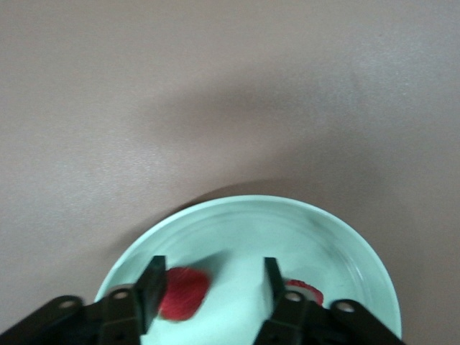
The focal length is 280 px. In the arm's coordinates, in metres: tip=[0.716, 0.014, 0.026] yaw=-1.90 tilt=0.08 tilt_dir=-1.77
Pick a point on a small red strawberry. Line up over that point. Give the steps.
Small red strawberry: pixel (187, 285)
Going straight down, the gripper lands at: (214, 265)
Offset right in the image ~ -0.016 m
Offset up in the image ~ -0.003 m
Image right, in the arm's axes = (cos(yaw), sin(yaw)) = (cos(-1.90), sin(-1.90)) = (-0.323, -0.946)
Image up, in the arm's axes = (-sin(yaw), cos(yaw)) = (0.946, -0.323)
Move = offset right * image right + offset up * image up = -0.016 * (-0.323, -0.946) + (-0.003) * (0.946, -0.323) = (0.002, 0.016) m
Goal = tip + move = (0.716, 0.014) + (0.002, 0.016) = (0.718, 0.030) m
Distance to move = sqrt(0.002**2 + 0.016**2) = 0.016 m
Lined up before moving (within 0.02 m)? 0.016 < 0.02, so yes
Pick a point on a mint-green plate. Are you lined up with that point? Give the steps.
Mint-green plate: pixel (224, 236)
Going straight down, the gripper lands at: (214, 265)
Offset right in the image ~ 0.007 m
Offset up in the image ~ 0.020 m
Image right, in the arm's axes = (cos(yaw), sin(yaw)) = (cos(-1.90), sin(-1.90)) = (-0.323, -0.946)
Image up, in the arm's axes = (-sin(yaw), cos(yaw)) = (0.946, -0.323)
Move = offset right * image right + offset up * image up = 0.007 * (-0.323, -0.946) + 0.020 * (0.946, -0.323) = (0.017, -0.013) m
Goal = tip + move = (0.716, 0.014) + (0.017, -0.013) = (0.733, 0.001) m
Distance to move = sqrt(0.017**2 + (-0.013)**2) = 0.021 m
Lined up (within 0.02 m)? 0.021 >= 0.02, so no
